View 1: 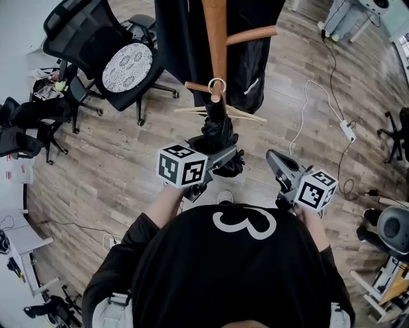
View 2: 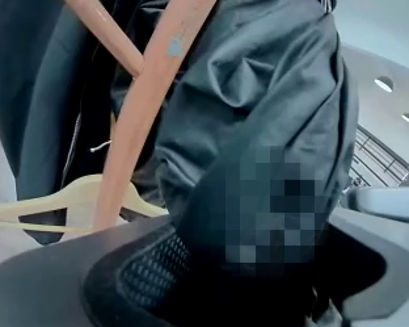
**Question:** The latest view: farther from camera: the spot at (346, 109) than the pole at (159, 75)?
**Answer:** No.

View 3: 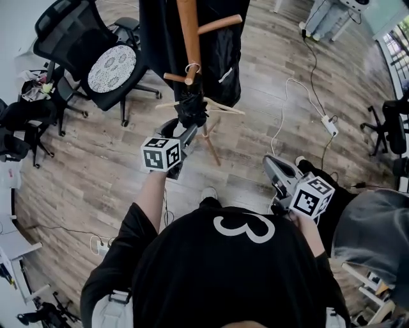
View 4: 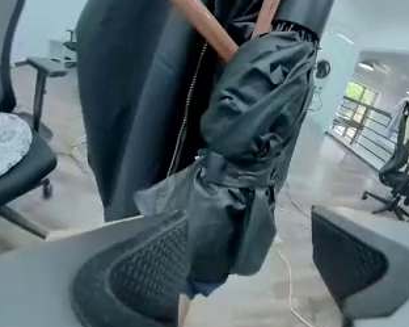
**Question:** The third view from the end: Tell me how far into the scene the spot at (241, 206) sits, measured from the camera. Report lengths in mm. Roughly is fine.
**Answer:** 73

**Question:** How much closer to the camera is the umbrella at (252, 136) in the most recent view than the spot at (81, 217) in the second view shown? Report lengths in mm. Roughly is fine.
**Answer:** 183

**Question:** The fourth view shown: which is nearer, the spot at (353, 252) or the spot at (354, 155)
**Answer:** spot at (353, 252)

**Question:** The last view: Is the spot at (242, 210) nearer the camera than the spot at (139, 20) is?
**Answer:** Yes.

